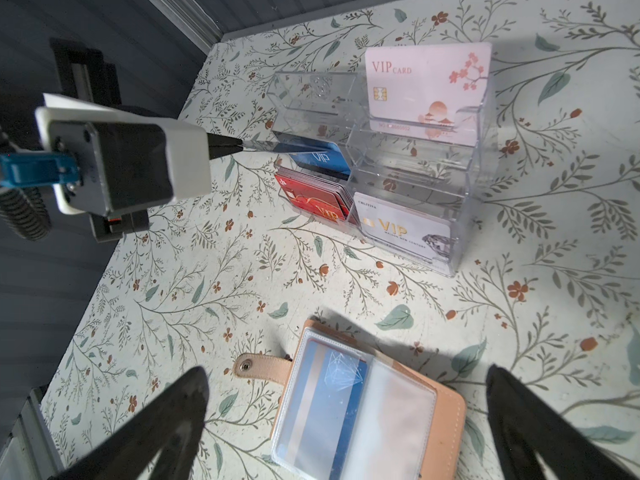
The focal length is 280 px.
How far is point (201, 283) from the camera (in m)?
0.381
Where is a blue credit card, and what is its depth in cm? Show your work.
Position in the image: (327, 390)
Opposite edges: (290, 402), (354, 421)
Span in pixels = √((354 − 290)² + (421 − 402)²) = 67 px
Actual span ≈ 5.5 cm
Distance = focal length × actual span / span in pixels = 280 × 5.5 / 67 = 23.0 cm
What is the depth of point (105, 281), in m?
0.505
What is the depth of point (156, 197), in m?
0.115
